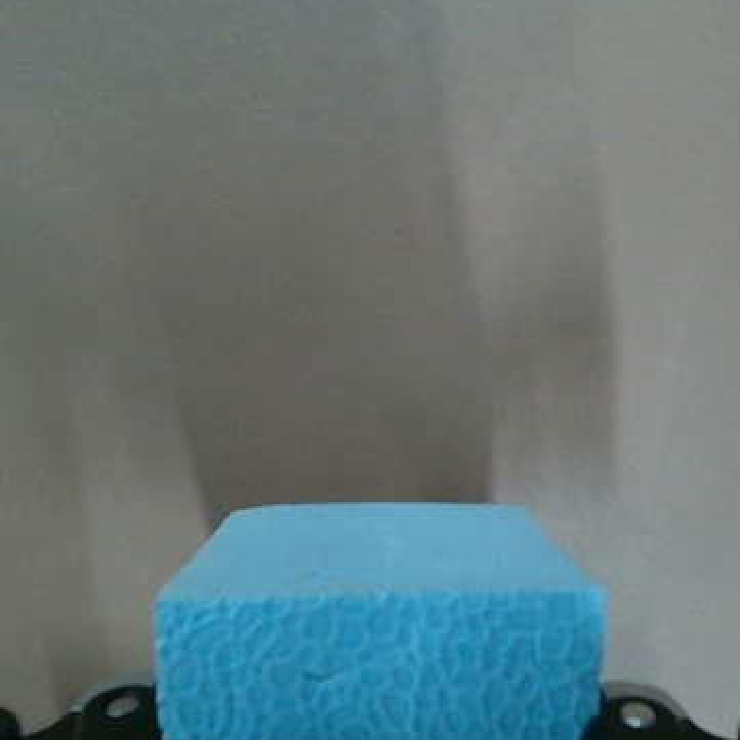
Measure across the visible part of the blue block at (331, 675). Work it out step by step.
Actual span: about 5.8 cm
Edges: (158, 675), (597, 675)
Apparent span = 597 - 158 = 439 px
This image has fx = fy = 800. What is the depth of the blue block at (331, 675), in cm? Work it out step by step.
Distance = focal length * actual span / apparent span = 800 * 5.8 / 439 = 10.6 cm
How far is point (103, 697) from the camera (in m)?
0.117
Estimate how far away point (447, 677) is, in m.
0.104
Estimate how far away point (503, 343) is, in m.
0.177
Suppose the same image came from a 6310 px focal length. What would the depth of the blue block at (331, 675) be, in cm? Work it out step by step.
Distance = focal length * actual span / apparent span = 6310 * 5.8 / 439 = 83.4 cm
